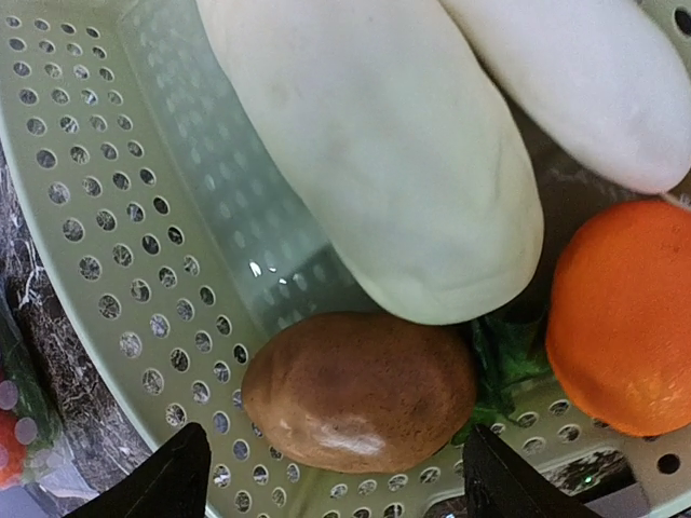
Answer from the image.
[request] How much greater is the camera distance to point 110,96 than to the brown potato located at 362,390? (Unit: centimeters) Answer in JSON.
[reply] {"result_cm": 2.6}
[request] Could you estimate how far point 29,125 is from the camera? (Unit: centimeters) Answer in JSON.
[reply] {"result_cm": 9.8}
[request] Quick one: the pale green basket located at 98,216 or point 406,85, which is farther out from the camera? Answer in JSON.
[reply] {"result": "pale green basket located at 98,216"}
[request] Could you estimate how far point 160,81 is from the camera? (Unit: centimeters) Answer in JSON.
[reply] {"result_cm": 15.5}
